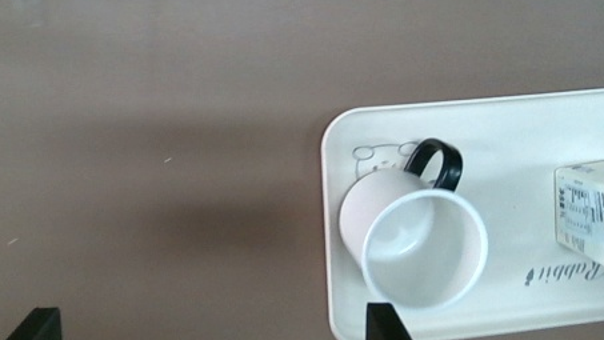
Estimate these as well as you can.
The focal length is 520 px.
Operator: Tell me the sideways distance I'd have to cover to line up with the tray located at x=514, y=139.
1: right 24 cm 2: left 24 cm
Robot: 1: right 24 cm
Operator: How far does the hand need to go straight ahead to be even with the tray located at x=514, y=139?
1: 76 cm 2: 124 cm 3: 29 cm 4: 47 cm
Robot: 3: 29 cm
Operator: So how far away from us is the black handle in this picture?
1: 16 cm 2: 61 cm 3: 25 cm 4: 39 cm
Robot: 4: 39 cm
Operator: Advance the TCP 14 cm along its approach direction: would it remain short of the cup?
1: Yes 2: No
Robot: 1: Yes
